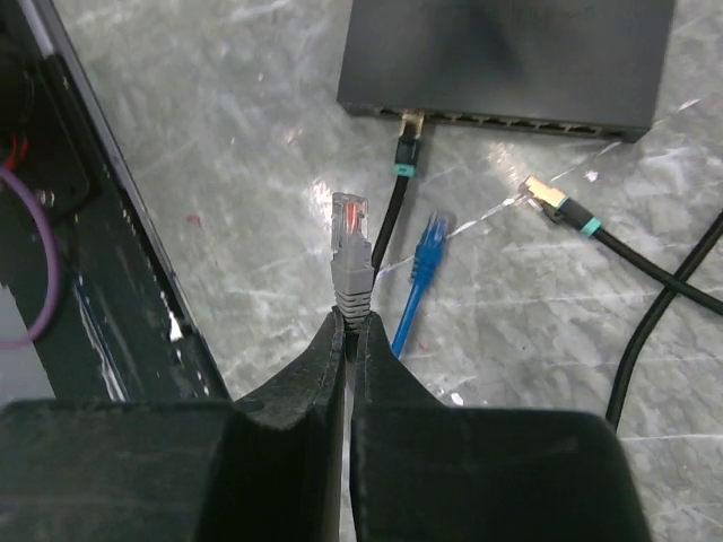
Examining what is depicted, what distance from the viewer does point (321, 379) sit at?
0.089 metres

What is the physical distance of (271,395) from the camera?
3.16 inches

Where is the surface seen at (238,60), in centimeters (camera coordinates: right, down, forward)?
(-8.6, -13.7, 28.9)

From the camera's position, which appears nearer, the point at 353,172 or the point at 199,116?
the point at 353,172

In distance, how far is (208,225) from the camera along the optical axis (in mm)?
295

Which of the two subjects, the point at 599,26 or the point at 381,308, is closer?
the point at 599,26

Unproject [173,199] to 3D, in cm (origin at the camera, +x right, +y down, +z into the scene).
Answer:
(-13.4, -4.8, 30.3)

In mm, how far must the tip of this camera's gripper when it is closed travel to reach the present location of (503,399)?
136

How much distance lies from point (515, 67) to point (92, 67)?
29.8cm

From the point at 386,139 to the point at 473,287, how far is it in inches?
3.95

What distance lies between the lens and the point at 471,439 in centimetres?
3.2

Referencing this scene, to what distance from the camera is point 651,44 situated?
20.5 cm

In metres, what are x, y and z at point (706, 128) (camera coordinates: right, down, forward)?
(0.169, -0.070, 0.220)

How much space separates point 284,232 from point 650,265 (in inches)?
7.98

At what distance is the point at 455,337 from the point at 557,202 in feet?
0.296

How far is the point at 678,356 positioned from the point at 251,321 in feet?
0.793

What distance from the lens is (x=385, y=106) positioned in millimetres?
239

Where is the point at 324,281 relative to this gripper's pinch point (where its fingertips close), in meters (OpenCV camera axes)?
(-0.022, -0.011, 0.124)

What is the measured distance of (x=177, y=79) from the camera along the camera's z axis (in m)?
0.302

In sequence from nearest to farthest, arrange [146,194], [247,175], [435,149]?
1. [435,149]
2. [247,175]
3. [146,194]

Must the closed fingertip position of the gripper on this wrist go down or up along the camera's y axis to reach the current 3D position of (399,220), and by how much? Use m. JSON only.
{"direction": "up", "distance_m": 0.047}

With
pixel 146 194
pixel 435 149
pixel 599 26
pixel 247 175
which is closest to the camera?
pixel 599 26

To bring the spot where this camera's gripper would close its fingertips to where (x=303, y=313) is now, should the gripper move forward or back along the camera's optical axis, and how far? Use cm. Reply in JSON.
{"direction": "forward", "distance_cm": 12.8}

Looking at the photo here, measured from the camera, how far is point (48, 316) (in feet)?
1.045

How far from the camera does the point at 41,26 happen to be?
0.330 meters

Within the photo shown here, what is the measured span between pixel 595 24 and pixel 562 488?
24.4 centimetres
